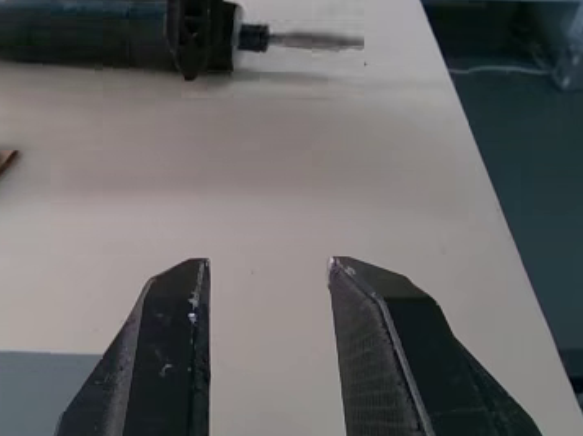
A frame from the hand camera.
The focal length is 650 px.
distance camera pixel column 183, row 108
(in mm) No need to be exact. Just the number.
337

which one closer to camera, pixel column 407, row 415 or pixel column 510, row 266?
pixel column 407, row 415

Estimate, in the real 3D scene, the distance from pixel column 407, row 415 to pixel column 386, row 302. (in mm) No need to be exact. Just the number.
16

